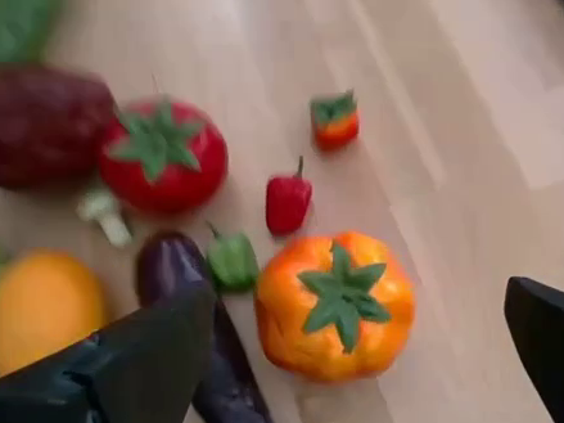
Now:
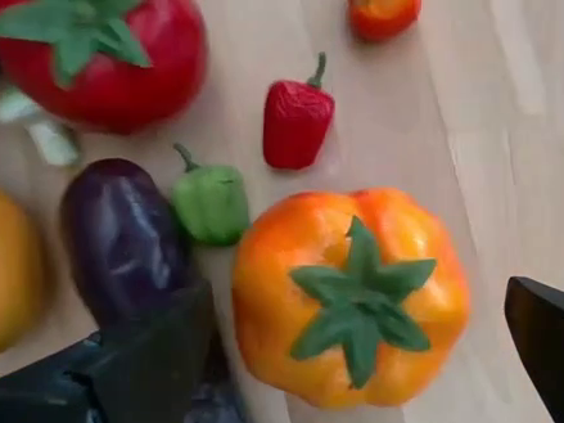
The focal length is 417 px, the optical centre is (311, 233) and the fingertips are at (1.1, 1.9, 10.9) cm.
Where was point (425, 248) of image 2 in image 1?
[378, 258]
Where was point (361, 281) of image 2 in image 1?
[342, 280]
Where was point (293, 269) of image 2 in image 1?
[299, 273]
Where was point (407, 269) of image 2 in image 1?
[369, 269]
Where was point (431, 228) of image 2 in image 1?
[380, 247]
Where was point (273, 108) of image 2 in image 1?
[272, 192]
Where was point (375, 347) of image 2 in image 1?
[356, 322]
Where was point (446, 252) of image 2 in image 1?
[394, 265]
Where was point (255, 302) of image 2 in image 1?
[274, 304]
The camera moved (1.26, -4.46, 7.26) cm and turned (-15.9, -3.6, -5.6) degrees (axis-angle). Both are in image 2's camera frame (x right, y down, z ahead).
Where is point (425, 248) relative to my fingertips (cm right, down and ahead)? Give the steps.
Same point in image 1: (378, 258)
Lens distortion: small
With the camera's turn undone = (378, 258) rotated by (15.9, 3.6, 5.6) degrees = (410, 149)
Shift in y = 149 - 248 = -99 px
Pixels from centre = 149 - 233 = -84 px
Depth = (focal length × move down - pixels from centre × move ahead) / shift = (417 × (-4.46) - (-84) × 7.26) / (-99) = (-1859.82 - (-609.84)) / (-99) = -1249.98 / (-99) = 12.6 cm
Right of the camera = (x - centre x) × depth / focal length = (425 - 311) × 12.6 / 417 = 3.4 cm
Down from the camera = (y - centre y) × depth / focal length = (248 - 233) × 12.6 / 417 = 0.5 cm
Offset = (right, down, depth) - fingertips = (3.4, 0.5, 12.6) - (1.1, 1.9, 10.9) = (2.3, -1.4, 1.7) cm
Between the fingers? no
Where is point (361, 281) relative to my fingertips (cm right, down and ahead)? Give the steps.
Same point in image 1: (342, 280)
Lens distortion: small
With the camera's turn undone = (342, 280) rotated by (15.9, 3.6, 5.6) degrees = (370, 168)
Shift in y = 168 - 281 = -113 px
Pixels from centre = 168 - 233 = -65 px
Depth = (focal length × move down - pixels from centre × move ahead) / shift = (417 × (-4.46) - (-65) × 7.26) / (-113) = (-1859.82 - (-471.9)) / (-113) = -1387.92 / (-113) = 12.3 cm
Right of the camera = (x - centre x) × depth / focal length = (361 - 311) × 12.3 / 417 = 1.5 cm
Down from the camera = (y - centre y) × depth / focal length = (281 - 233) × 12.3 / 417 = 1.4 cm
Offset = (right, down, depth) - fingertips = (1.5, 1.4, 12.3) - (1.1, 1.9, 10.9) = (0.4, -0.5, 1.4) cm
Between the fingers? maybe
